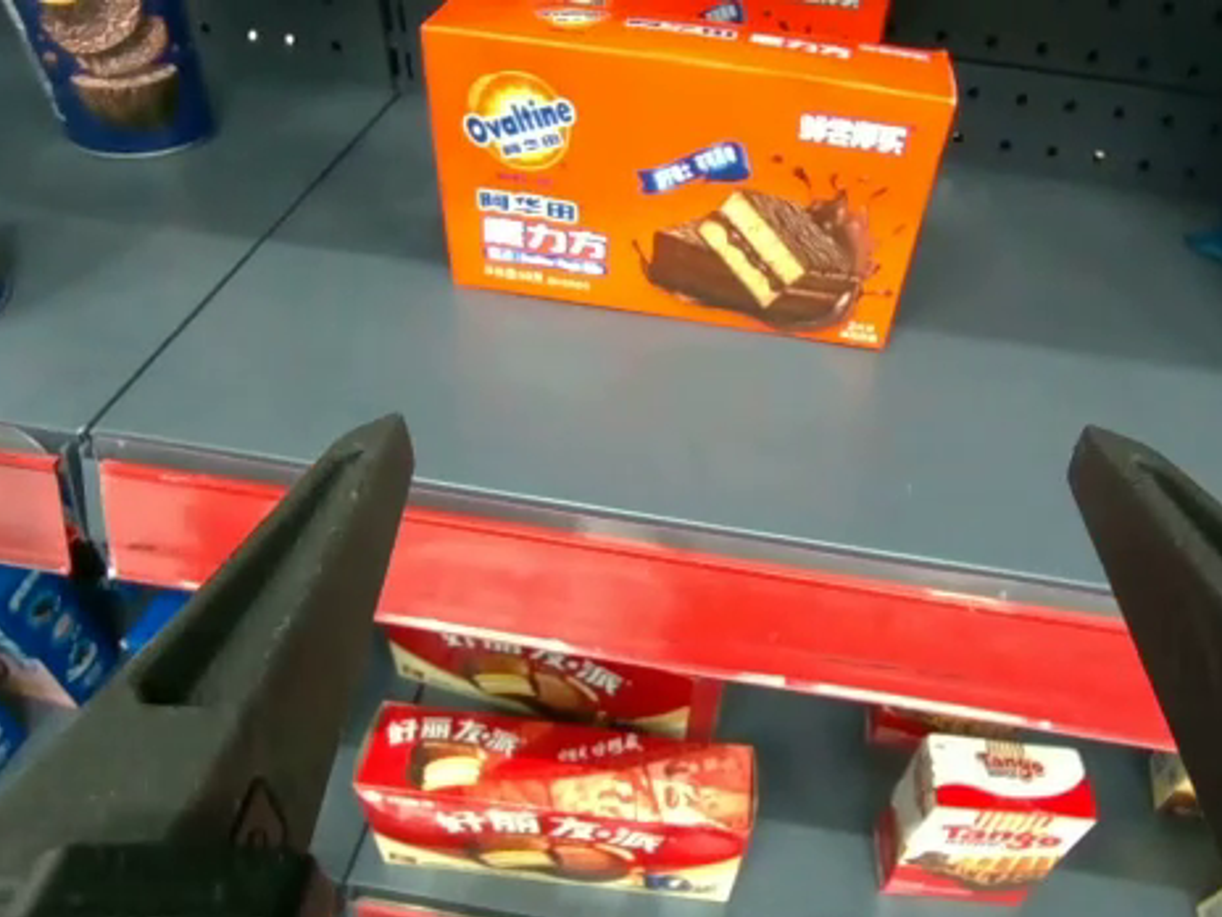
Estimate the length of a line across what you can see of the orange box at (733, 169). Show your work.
Actual size ≈ 17.0 cm
Edges: (432, 123), (926, 200)
Size in pixels = √((926 - 432)² + (200 - 123)²) = 500 px
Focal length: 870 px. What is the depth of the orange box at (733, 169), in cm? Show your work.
Depth = focal length · actual size / size in pixels = 870 · 17.0 / 500 = 29.6 cm
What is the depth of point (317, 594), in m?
0.092
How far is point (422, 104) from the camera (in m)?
0.459
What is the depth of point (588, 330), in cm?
33.4
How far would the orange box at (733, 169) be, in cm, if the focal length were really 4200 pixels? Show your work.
Depth = focal length · actual size / size in pixels = 4200 · 17.0 / 500 = 142.8 cm
